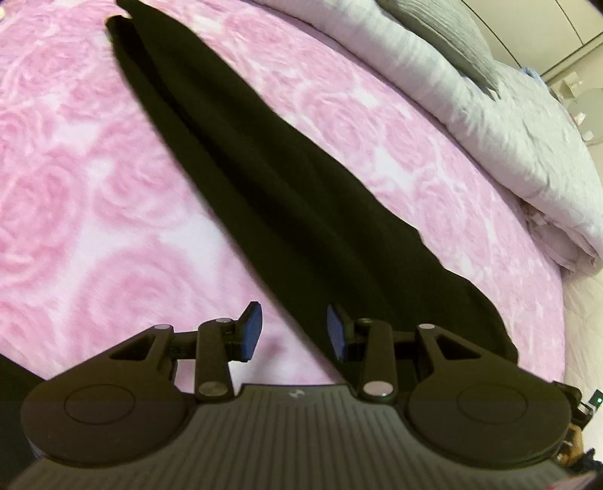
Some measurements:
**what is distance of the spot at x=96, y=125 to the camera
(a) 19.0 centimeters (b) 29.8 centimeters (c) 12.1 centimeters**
(a)

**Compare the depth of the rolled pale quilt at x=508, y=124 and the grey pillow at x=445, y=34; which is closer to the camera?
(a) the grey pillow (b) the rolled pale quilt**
(a)

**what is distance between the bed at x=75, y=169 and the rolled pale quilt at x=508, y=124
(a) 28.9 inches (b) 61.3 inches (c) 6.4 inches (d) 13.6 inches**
(a)

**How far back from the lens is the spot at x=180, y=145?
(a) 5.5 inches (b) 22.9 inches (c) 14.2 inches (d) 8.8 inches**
(d)

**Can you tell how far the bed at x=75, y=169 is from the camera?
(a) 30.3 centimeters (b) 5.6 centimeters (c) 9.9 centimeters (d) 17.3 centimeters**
(d)

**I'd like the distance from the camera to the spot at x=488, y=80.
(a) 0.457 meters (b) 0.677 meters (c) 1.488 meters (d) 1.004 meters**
(a)

